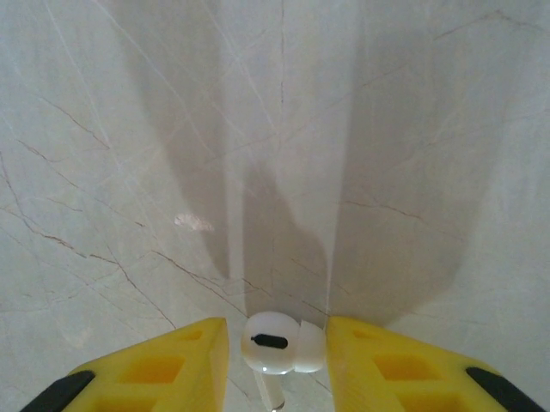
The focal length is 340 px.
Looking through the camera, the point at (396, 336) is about 7.6 cm away.
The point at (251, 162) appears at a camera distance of 8.3 cm.
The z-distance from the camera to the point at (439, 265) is 7.9 cm.
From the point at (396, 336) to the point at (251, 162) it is 5.3 cm.
